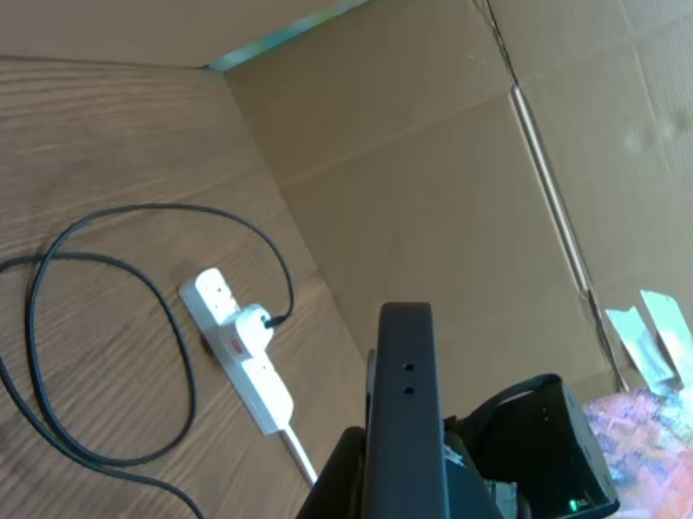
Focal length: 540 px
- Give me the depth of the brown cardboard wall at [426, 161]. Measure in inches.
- Roughly 35.8in.
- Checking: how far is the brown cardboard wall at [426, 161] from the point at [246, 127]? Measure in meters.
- Roughly 0.313m.
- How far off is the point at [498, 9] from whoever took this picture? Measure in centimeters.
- Roughly 81.5cm.
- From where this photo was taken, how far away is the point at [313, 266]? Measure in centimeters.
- Roughly 99.6cm.
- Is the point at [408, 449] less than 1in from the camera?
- No.
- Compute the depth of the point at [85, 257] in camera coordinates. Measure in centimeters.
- Roughly 51.2cm.
